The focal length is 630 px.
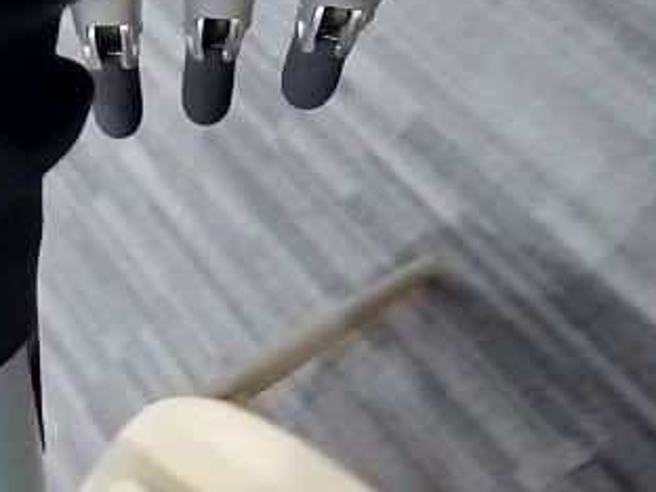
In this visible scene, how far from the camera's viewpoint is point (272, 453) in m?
0.35

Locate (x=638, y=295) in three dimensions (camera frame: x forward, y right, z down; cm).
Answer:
(63.3, 26.4, 4.1)

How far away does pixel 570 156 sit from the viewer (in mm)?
634

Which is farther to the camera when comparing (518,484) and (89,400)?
(89,400)

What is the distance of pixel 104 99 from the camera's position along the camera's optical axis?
0.506ft

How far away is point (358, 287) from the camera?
76.5 cm

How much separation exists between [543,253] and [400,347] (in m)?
0.19

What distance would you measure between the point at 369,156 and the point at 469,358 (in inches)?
9.30

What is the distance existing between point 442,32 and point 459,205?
0.575 feet

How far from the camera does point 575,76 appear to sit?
62.1 centimetres

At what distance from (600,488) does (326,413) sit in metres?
0.29

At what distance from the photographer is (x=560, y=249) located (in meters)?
0.66

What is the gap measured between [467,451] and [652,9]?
0.46 metres

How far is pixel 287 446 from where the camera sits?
34.8 centimetres

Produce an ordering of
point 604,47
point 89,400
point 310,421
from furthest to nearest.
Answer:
point 89,400 → point 310,421 → point 604,47

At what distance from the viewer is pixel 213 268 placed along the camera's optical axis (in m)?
0.88

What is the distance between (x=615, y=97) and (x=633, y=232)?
11.8 centimetres

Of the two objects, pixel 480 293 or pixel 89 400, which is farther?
pixel 89 400

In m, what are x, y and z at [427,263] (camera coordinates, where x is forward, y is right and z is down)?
(0.717, 0.101, 0.018)

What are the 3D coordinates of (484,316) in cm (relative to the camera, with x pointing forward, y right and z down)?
(70.2, 15.3, 7.0)

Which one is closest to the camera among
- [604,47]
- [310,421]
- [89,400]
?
[604,47]

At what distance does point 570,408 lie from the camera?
0.68 meters

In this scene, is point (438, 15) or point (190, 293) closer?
point (438, 15)
